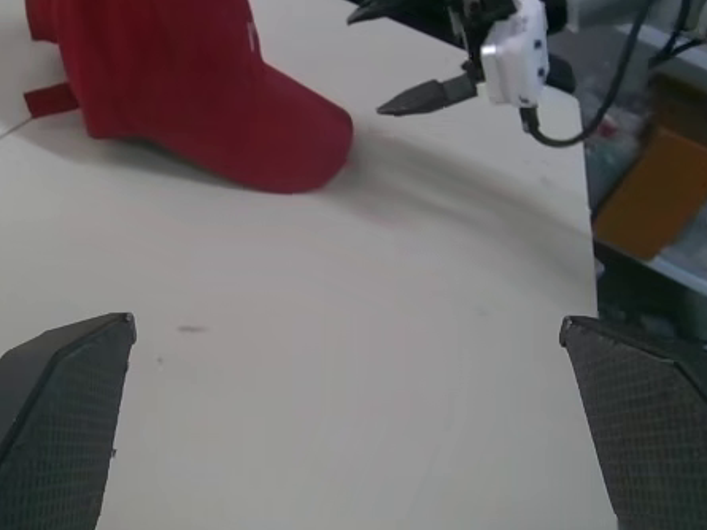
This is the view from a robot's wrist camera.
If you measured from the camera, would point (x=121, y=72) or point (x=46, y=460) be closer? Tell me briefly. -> Point (x=46, y=460) is nearer.
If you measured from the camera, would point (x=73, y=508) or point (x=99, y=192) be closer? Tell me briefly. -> Point (x=73, y=508) is nearer.
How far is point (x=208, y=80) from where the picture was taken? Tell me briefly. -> It's 14.5 inches away.
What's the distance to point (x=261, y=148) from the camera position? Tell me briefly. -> Point (x=261, y=148) sits about 15.5 inches away.
